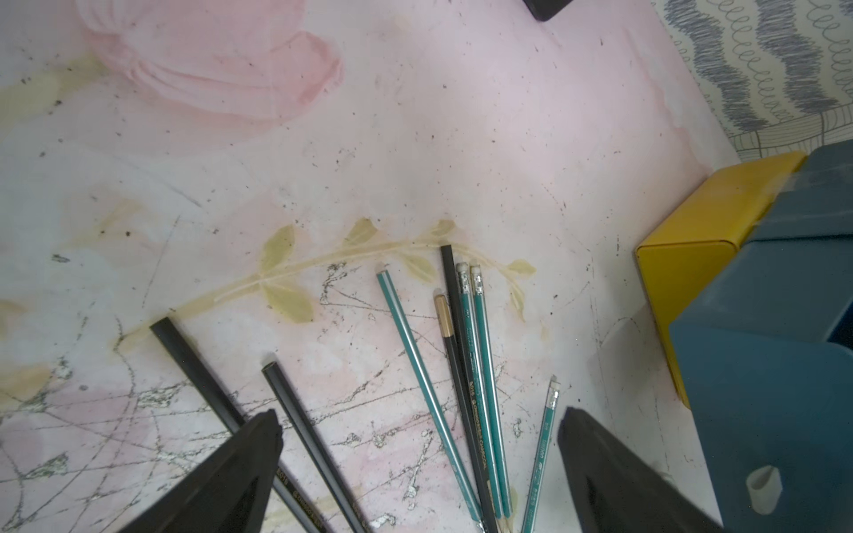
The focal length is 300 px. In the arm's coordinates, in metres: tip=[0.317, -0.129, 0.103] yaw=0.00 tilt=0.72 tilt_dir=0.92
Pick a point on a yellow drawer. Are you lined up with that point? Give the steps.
Yellow drawer: at (692, 221)
Where the gripper would land if lowered vertically: (350, 366)
Offset right in the image ≈ 0.312 m
Offset up in the image ≈ 0.099 m
Image right, in the arm's axes = (cos(yaw), sin(yaw)) = (cos(0.00), sin(0.00)) = (1.000, 0.000)
Image up, in the arm's axes = (-sin(yaw), cos(yaw)) = (0.000, 1.000)
Move = offset right × image right + offset up × image up = 0.312 × (1.000, 0.000) + 0.099 × (0.000, 1.000) = (0.312, 0.099) m
Goal = tip + move = (0.317, -0.129) + (0.312, 0.099) = (0.629, -0.030) m
Length of the move = √(0.312² + 0.099²) = 0.327 m
Lined up (within 0.02 m)? 0.327 ≥ 0.02, so no
